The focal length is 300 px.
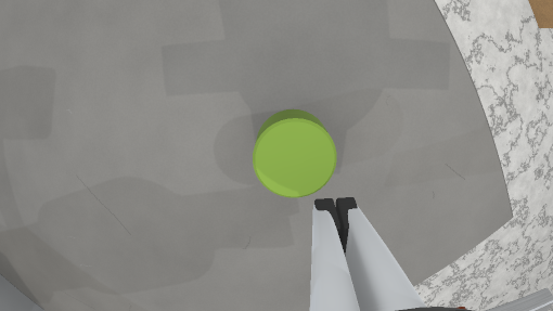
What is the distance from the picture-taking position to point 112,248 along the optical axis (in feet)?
0.50

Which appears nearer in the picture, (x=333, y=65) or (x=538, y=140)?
(x=333, y=65)

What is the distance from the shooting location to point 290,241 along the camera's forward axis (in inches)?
5.84

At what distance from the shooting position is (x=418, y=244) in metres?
0.15

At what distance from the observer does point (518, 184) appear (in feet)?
3.83

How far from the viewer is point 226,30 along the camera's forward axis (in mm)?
116

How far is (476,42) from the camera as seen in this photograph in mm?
964

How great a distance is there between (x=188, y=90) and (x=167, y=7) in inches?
1.50

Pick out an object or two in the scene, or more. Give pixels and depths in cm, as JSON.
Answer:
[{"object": "cylinder", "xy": [294, 154], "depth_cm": 11.1}]

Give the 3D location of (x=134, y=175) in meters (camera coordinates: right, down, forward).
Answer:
(-0.070, 0.010, 0.138)

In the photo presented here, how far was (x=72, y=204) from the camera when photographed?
144mm

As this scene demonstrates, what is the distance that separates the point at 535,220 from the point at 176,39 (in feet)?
6.33

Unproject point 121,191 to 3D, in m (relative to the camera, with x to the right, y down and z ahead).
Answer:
(-0.079, 0.019, 0.141)

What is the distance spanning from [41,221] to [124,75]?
116 millimetres

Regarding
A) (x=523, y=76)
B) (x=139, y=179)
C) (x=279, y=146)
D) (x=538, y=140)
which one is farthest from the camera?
(x=538, y=140)

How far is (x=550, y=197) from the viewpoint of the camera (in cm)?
119.8

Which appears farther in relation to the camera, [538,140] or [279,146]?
[538,140]
